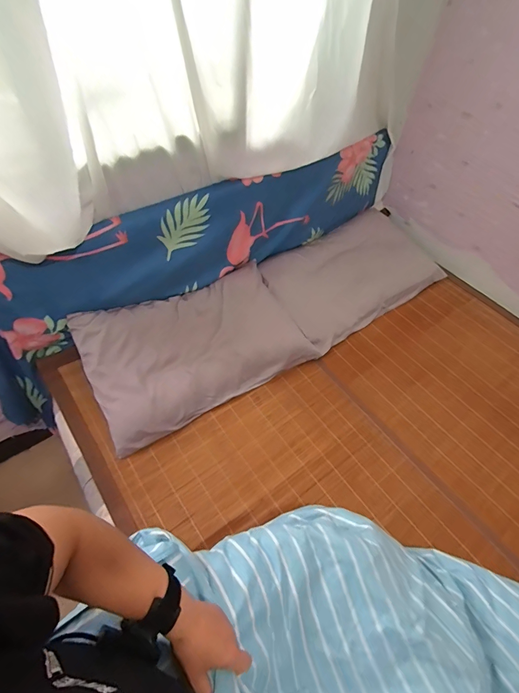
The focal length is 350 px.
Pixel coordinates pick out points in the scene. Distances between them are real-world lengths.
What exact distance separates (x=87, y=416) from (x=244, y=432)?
1.489 feet

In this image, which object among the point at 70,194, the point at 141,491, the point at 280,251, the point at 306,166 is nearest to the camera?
the point at 70,194

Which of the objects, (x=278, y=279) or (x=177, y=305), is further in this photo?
(x=278, y=279)

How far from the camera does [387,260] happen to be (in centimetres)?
141.3

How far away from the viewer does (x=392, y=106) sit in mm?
1301

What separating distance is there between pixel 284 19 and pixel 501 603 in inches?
56.41

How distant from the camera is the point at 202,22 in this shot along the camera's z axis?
0.776 m

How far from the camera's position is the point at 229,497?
91.7 centimetres

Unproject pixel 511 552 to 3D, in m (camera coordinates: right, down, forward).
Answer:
(0.635, 0.519, 0.867)

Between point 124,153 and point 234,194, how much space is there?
347mm

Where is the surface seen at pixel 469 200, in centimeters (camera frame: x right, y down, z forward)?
(78.6, -54.5, 132.9)

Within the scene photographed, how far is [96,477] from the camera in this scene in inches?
36.70

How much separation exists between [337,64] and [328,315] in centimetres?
73.4

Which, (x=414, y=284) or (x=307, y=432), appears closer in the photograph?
(x=307, y=432)

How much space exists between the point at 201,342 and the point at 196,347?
24mm

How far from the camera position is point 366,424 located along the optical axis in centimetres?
107.2

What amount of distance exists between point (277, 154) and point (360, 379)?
0.772 m

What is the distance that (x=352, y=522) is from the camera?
0.716 meters

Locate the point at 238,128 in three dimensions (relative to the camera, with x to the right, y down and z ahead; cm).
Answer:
(-5.9, -61.8, 102.0)

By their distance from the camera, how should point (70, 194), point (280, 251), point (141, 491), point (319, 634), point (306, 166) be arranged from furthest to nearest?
1. point (280, 251)
2. point (306, 166)
3. point (141, 491)
4. point (70, 194)
5. point (319, 634)

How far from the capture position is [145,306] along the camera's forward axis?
1093 mm

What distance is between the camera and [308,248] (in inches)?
55.09

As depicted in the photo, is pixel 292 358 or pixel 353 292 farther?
pixel 353 292
